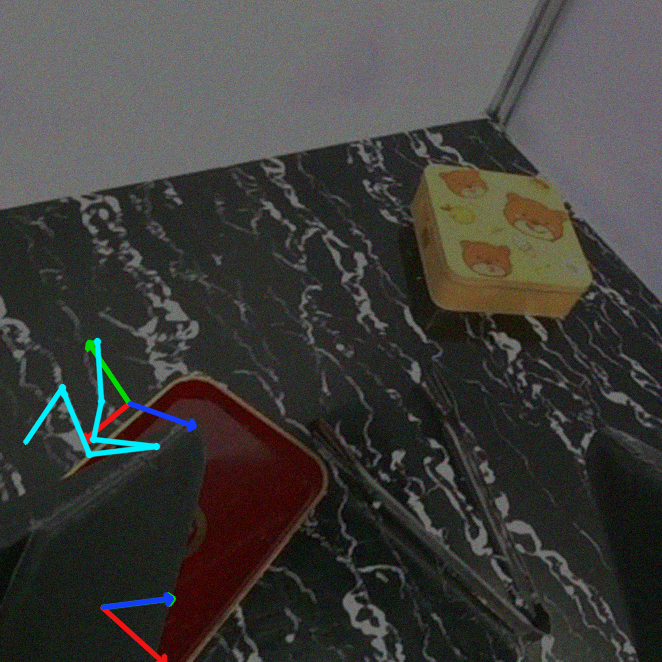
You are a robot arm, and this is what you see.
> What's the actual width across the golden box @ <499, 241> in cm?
19.7 cm
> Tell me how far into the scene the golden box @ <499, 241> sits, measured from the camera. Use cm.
77.4 cm
